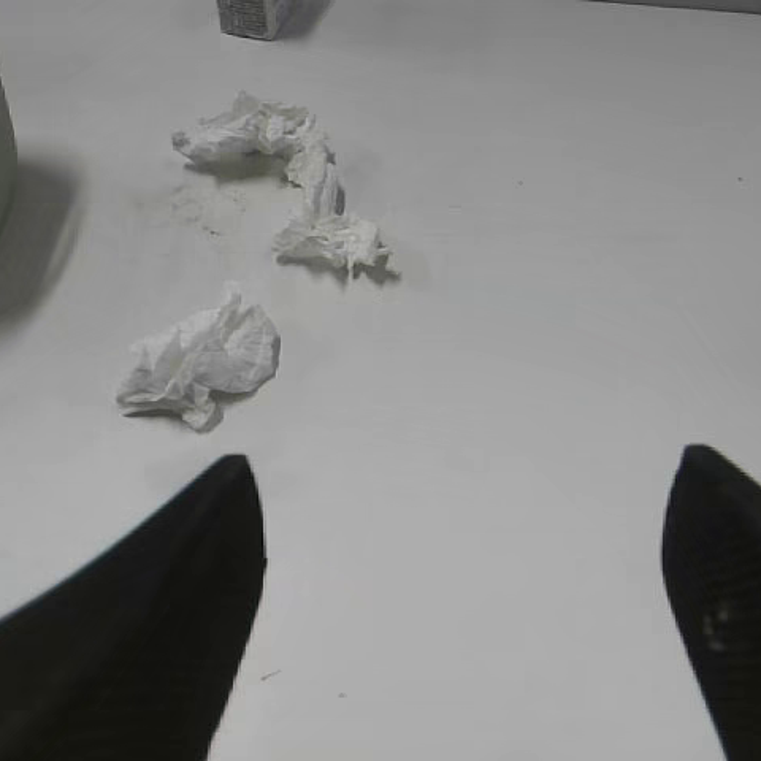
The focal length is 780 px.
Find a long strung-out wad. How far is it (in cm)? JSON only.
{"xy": [314, 172], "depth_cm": 45.1}
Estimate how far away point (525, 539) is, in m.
0.333
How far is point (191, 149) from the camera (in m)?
0.453
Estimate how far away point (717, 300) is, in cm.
43.0
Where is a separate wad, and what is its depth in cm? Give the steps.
Pixel: (200, 357)
Opposite edges: (175, 327), (221, 412)
Size in the image = sqrt((221 - 175)**2 + (412 - 327)**2) = 97 px
Real size ~ 4.4 cm
Depth = focal length * real size / size in the image = 780 * 4.4 / 97 = 35.4 cm
